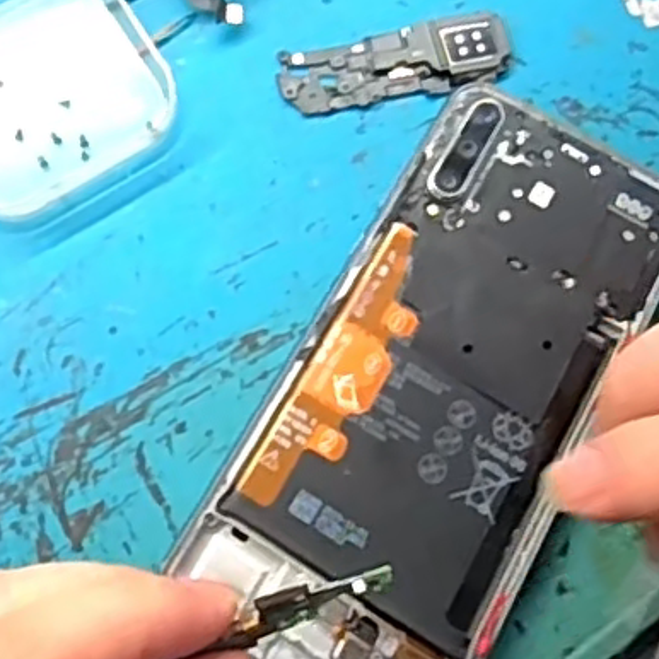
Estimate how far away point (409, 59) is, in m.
0.263
